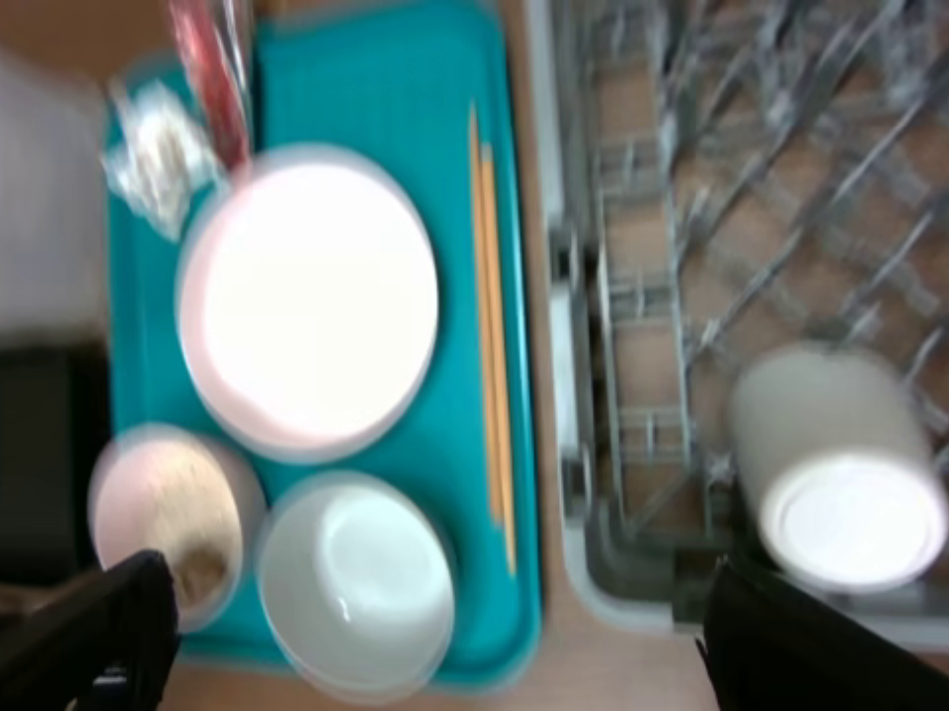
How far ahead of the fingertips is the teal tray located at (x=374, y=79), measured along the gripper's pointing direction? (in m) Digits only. 0.365
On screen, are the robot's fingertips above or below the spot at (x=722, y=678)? above
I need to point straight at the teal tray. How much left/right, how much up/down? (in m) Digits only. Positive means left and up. 0.042, 0.061
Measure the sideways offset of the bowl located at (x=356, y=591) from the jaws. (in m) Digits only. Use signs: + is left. 0.052
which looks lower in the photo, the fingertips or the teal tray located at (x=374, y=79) the fingertips
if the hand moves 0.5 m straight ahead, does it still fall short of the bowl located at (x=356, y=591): no
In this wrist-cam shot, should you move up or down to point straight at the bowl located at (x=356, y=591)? down
